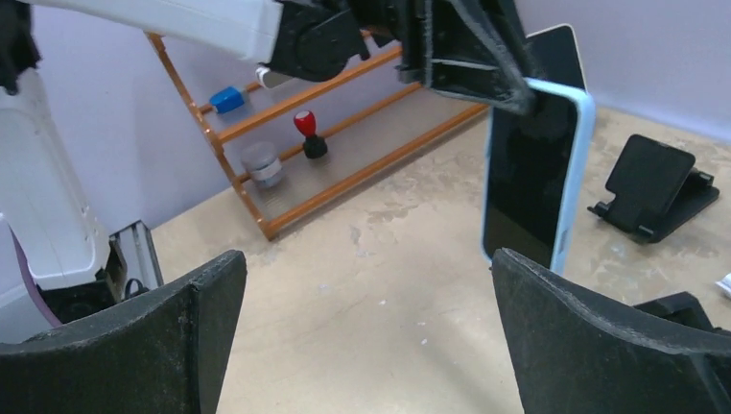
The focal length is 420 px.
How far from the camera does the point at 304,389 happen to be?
1.378 ft

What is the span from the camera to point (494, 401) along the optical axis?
363 mm

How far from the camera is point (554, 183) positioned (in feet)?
0.852

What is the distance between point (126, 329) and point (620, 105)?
0.766 metres

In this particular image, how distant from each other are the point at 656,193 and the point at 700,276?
0.296ft

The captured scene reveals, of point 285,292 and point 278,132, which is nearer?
point 285,292

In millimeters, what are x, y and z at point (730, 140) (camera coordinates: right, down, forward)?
(495, -90, 551)

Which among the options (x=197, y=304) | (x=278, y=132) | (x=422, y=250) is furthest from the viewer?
(x=278, y=132)

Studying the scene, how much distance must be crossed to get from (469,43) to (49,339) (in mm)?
271

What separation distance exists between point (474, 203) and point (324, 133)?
33.0 cm

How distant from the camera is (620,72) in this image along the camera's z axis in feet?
2.082

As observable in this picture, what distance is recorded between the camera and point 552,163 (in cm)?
25.8

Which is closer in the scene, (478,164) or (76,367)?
(76,367)

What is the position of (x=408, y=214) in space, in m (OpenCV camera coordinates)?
(0.059, 0.011, 0.579)

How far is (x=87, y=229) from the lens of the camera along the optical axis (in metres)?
0.400

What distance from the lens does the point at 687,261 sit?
41.5cm

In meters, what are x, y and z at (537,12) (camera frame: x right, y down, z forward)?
(0.293, -0.329, 0.704)

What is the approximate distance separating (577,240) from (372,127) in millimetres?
424

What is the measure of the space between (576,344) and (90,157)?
749 mm

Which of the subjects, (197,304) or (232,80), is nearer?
(197,304)

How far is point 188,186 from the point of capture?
0.756m

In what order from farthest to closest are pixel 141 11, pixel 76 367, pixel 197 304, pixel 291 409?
pixel 291 409 > pixel 141 11 > pixel 197 304 > pixel 76 367

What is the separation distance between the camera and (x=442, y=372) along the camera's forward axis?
1.299 ft
